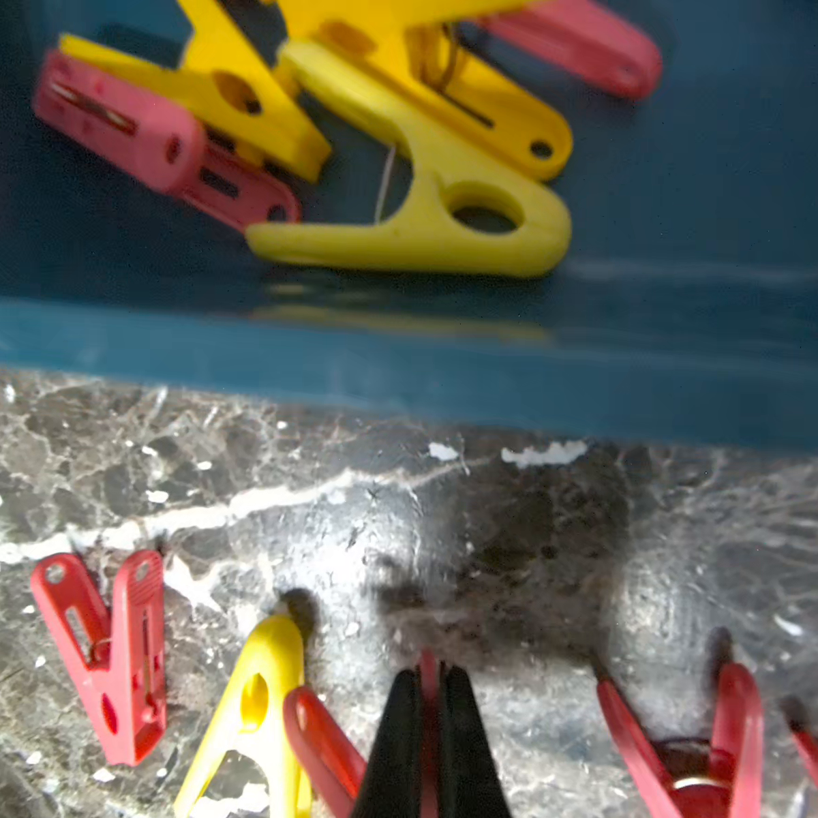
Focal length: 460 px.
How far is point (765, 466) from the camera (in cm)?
9.1
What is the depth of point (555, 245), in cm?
7.9
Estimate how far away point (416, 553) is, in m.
0.109
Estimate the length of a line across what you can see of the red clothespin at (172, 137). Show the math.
Actual size ≈ 1.3 cm
Opposite edges: (144, 183), (189, 111)
Size in pixels = √((189 - 144)² + (183 - 111)²) = 85 px
